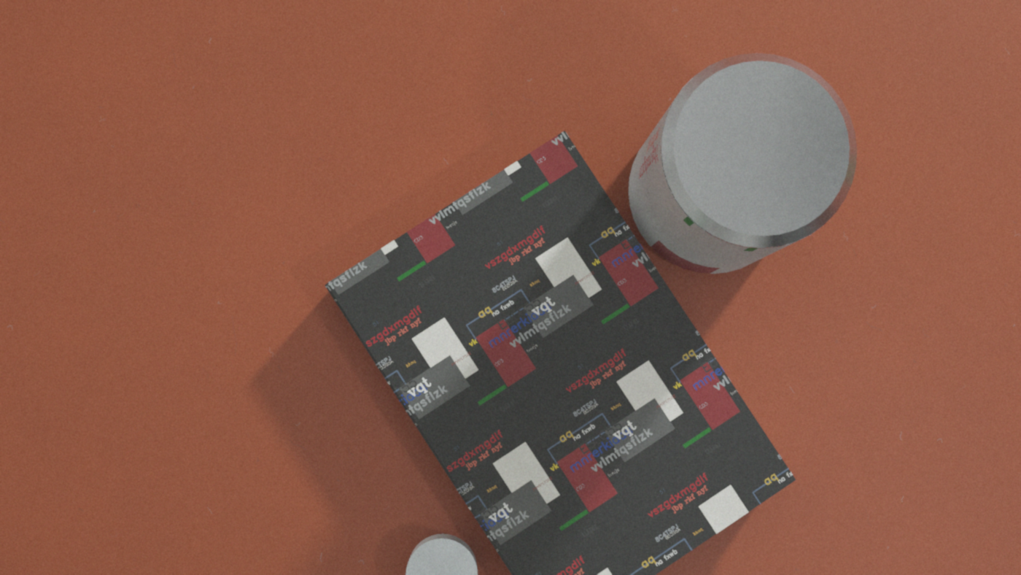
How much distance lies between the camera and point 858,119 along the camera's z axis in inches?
24.38

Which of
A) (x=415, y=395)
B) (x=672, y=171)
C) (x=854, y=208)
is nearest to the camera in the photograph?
(x=672, y=171)

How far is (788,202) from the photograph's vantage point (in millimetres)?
503

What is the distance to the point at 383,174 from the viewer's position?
61.0cm

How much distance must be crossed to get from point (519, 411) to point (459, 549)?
0.210 feet

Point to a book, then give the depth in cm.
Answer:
[559,376], 58.0 cm

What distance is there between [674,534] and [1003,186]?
221 mm

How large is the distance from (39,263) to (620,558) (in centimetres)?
28.6

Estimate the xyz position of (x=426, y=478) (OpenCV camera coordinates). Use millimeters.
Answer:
(-37, 84, 599)

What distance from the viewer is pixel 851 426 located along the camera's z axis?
607 mm

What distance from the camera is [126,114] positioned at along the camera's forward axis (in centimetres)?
60.8

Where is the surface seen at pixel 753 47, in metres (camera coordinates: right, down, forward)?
(0.111, -0.110, 0.620)

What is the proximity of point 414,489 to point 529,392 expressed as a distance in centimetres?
7.0

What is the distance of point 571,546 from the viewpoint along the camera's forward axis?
22.59 inches

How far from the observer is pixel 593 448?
22.74 inches

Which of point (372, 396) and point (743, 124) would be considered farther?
point (372, 396)

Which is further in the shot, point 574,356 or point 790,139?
point 574,356

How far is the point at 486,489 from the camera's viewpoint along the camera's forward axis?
1.885 feet
